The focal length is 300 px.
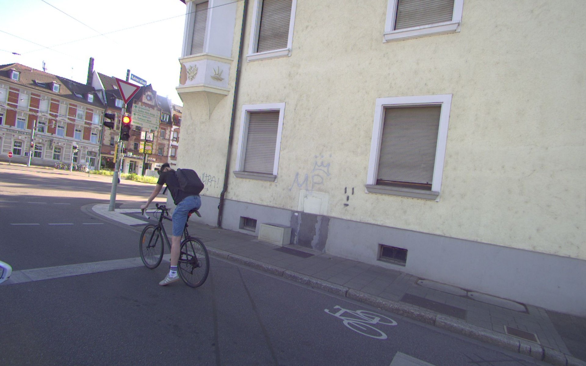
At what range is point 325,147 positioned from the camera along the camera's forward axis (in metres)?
7.45

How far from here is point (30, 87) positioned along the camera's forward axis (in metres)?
45.1

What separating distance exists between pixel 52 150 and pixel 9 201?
163 ft

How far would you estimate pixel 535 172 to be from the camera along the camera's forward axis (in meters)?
5.31

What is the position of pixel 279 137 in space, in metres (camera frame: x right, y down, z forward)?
(-0.40, -1.41, 8.15)

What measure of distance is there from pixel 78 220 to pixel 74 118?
2133 inches

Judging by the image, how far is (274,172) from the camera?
8.14 metres

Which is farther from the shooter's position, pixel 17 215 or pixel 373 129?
pixel 17 215

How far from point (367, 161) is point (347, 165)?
1.59 ft

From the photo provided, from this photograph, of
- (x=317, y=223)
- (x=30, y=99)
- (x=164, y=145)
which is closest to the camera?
(x=317, y=223)

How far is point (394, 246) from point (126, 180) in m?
33.0

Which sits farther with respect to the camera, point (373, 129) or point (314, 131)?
point (314, 131)

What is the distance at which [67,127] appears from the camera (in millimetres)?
49928

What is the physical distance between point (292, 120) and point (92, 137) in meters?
60.4

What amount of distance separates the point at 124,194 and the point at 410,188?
1651cm

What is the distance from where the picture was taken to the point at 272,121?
847 cm

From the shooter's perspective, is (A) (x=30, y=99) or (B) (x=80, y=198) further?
(A) (x=30, y=99)

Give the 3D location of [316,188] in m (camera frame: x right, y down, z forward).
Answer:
(0.55, -0.07, 7.52)

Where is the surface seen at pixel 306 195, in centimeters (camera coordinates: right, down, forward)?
(31, 11, 764)

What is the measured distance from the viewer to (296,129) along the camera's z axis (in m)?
7.89

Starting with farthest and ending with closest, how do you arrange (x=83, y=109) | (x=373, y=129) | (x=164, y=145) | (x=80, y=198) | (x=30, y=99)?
(x=164, y=145), (x=83, y=109), (x=30, y=99), (x=80, y=198), (x=373, y=129)

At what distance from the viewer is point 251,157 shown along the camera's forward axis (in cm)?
887

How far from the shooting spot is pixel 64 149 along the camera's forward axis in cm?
4987
